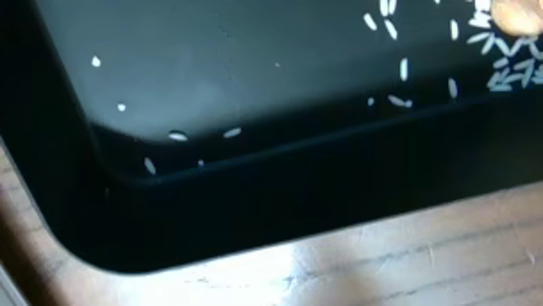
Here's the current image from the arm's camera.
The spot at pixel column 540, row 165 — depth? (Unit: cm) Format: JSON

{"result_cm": 17.2}

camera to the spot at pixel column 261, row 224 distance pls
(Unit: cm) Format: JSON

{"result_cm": 17.8}

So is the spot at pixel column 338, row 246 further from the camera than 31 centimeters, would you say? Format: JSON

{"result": false}

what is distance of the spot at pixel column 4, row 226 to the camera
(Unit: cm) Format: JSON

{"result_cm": 21.4}

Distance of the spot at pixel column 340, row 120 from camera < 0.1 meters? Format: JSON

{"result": false}

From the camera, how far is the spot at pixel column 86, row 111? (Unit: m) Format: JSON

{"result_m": 0.192}

